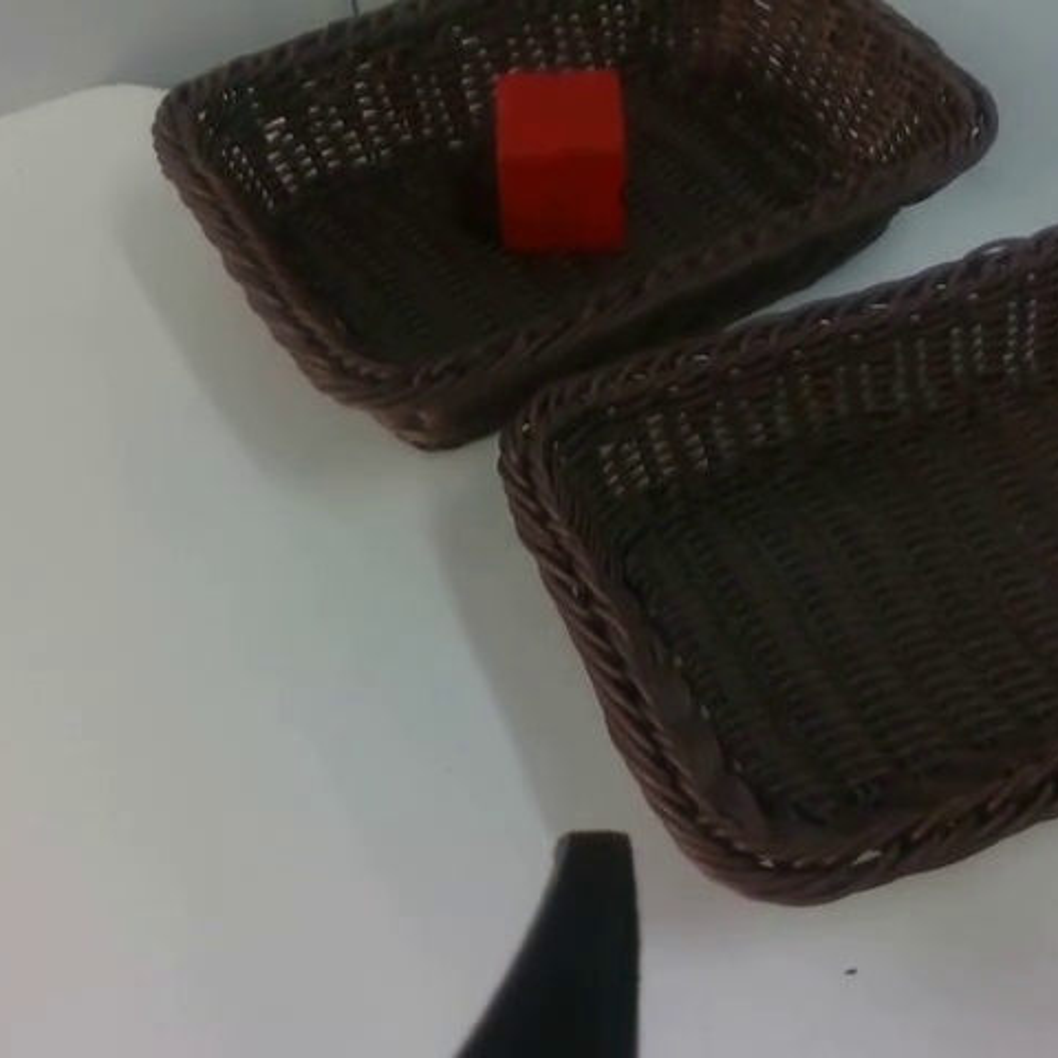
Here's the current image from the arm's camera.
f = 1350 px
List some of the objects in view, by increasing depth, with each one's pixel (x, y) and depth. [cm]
red block: [560, 137], 51.2 cm
brown wicker basket: [338, 173], 56.8 cm

